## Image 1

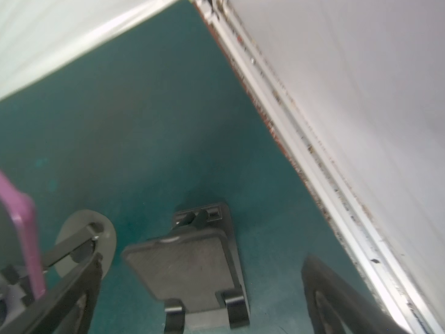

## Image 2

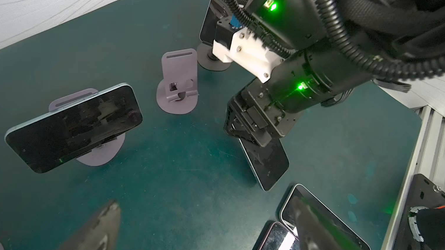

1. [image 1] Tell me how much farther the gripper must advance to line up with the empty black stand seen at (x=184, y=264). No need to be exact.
Looks like 1 inch.
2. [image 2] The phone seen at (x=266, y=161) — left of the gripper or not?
No
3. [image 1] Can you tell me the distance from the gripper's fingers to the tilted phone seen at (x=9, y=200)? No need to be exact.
About 4 inches from the tilted phone seen at (x=9, y=200).
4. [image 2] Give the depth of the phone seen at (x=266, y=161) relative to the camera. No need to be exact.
12 inches from the camera.
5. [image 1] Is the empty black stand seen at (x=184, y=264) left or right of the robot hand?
From what I can see, left.
